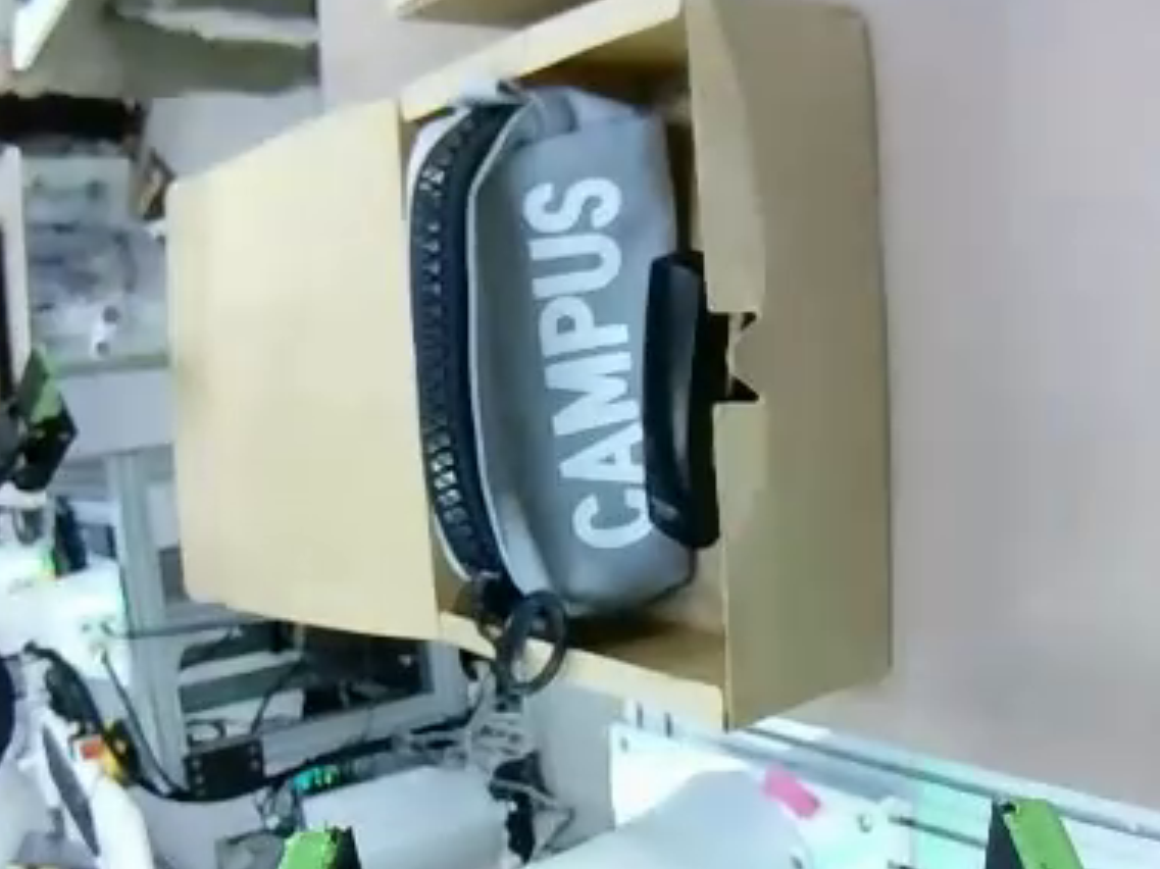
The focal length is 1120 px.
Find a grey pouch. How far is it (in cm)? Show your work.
Pixel: (540, 188)
Edges: (535, 90), (562, 600)
Apparent size = sqrt((562 - 535)^2 + (600 - 90)^2) = 511 px
Real size: about 18.7 cm
Depth = focal length * real size / apparent size = 1120 * 18.7 / 511 = 41.0 cm
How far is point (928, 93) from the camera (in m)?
0.35
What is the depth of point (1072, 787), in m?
0.35
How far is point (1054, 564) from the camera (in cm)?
34.3
